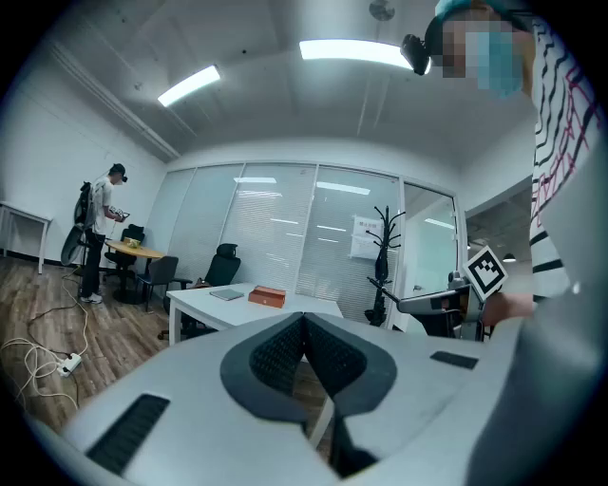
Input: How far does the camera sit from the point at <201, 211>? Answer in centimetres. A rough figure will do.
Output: 192 centimetres
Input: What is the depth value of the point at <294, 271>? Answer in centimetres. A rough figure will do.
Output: 158 centimetres
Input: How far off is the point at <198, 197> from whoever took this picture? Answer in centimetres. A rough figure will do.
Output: 199 centimetres
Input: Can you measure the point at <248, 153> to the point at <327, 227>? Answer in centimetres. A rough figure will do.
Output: 176 centimetres
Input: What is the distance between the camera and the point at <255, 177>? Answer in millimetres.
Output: 1889 millimetres
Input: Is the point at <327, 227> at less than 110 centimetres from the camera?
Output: nope
